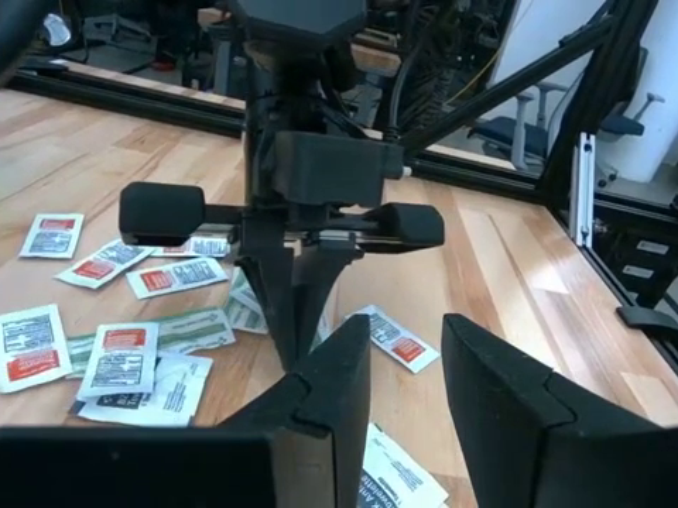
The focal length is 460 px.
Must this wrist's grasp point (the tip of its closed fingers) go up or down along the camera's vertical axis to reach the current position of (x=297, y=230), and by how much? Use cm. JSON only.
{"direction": "up", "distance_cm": 3.3}

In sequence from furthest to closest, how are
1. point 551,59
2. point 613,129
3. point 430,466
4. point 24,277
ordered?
point 613,129, point 551,59, point 24,277, point 430,466

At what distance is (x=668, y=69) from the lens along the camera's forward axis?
325.4 centimetres

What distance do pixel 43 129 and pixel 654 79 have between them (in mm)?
4073

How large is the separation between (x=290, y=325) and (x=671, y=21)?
13.620ft

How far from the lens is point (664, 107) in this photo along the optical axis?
3.356 metres

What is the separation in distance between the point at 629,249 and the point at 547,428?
0.682 meters

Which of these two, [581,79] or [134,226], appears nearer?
[134,226]

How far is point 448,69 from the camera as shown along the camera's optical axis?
193.0 cm

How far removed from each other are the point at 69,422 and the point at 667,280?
0.739m

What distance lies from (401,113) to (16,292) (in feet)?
6.438

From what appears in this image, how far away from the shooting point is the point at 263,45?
0.674ft

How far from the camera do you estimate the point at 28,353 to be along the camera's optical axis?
0.825ft

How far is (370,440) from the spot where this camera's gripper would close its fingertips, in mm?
155

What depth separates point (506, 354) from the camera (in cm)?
8.0

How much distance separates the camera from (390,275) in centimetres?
38.7

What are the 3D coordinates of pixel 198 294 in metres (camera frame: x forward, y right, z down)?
(0.320, -0.096, 0.028)

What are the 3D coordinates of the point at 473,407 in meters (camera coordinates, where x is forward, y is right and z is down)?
(0.082, 0.025, 0.028)

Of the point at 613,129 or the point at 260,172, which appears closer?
the point at 260,172

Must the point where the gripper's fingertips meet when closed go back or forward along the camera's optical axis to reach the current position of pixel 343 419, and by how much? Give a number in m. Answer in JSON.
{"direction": "back", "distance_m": 0.045}

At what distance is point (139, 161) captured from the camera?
48.8 cm

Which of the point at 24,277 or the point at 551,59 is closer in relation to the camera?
the point at 24,277

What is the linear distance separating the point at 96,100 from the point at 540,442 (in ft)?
2.224

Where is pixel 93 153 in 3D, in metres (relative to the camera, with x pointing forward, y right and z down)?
(0.484, -0.251, -0.103)

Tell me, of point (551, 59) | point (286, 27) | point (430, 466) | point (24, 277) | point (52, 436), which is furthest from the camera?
point (551, 59)

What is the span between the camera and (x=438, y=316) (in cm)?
34.9

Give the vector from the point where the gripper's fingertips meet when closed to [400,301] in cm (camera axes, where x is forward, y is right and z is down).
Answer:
(25.0, 3.2, 1.7)
